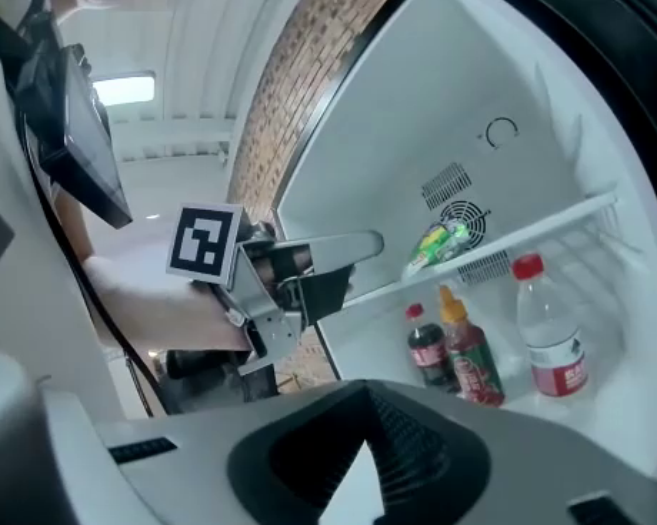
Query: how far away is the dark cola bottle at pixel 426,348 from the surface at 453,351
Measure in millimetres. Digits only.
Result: 58
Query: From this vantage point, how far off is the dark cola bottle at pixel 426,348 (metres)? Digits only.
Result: 0.282
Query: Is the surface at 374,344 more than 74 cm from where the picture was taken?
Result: No
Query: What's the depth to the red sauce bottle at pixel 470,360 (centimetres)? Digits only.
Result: 20.8
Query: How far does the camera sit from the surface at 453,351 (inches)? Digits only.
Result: 9.0
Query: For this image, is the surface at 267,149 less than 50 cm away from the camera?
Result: No
